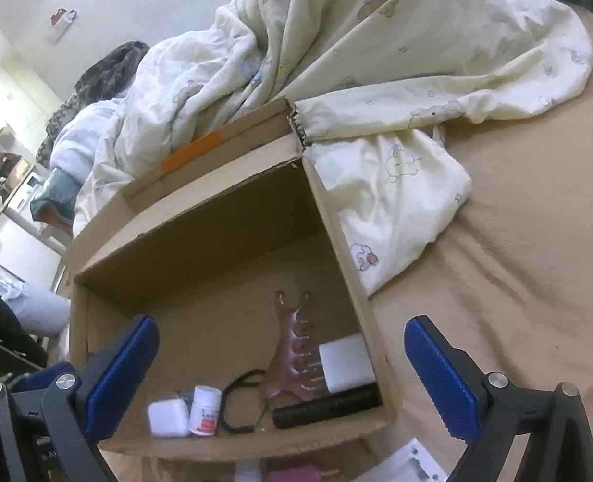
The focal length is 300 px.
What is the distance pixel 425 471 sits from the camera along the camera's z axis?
5.55 inches

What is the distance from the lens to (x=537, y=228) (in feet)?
0.655

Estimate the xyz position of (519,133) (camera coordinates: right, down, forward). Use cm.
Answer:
(26.0, -12.2, 25.3)

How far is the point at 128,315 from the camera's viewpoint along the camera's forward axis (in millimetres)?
321

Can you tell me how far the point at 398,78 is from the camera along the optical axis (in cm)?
32.7

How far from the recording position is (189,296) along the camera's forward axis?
0.320 meters

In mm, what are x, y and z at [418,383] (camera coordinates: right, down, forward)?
(94, 109, 194)

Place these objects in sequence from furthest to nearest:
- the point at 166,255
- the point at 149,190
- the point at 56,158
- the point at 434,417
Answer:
the point at 56,158 → the point at 149,190 → the point at 166,255 → the point at 434,417

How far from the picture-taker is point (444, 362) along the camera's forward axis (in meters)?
0.077

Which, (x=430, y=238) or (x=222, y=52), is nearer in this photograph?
(x=430, y=238)

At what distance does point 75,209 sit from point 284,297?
45.8cm

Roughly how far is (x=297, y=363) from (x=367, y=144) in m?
0.240

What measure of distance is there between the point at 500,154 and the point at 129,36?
1714mm

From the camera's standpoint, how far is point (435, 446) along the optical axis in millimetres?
158

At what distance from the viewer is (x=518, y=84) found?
27.1 centimetres

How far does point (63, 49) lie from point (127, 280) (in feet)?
5.702

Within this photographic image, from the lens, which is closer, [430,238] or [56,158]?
[430,238]

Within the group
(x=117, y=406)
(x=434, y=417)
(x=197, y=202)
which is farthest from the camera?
(x=197, y=202)

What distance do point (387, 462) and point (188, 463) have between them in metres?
0.197

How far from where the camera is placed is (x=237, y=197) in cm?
22.7

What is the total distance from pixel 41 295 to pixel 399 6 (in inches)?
87.22

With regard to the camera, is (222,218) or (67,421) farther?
(222,218)

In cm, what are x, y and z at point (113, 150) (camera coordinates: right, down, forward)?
(-31.4, -15.4, 42.0)
